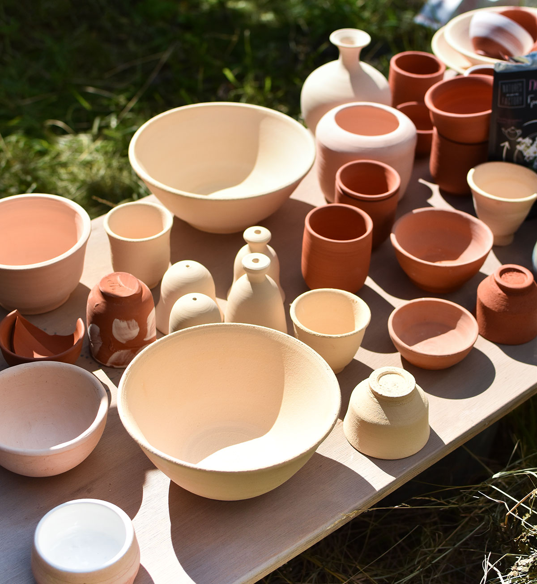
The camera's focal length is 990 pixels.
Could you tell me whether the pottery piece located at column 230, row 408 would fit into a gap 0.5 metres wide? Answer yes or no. yes
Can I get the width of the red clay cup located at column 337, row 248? approximately 0.079 metres
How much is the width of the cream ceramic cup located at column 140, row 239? approximately 0.071 metres
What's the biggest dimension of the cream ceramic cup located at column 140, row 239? approximately 0.102 metres
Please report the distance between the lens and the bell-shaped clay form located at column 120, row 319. approximately 1.051 metres
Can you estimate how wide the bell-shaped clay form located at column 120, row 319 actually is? approximately 0.073 metres
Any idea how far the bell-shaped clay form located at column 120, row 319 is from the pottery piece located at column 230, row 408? approximately 0.150 metres
